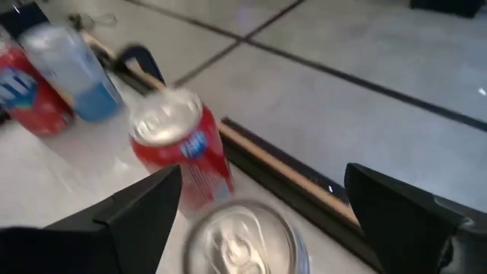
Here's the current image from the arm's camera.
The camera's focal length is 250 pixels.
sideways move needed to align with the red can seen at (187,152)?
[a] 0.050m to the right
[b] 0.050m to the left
[b]
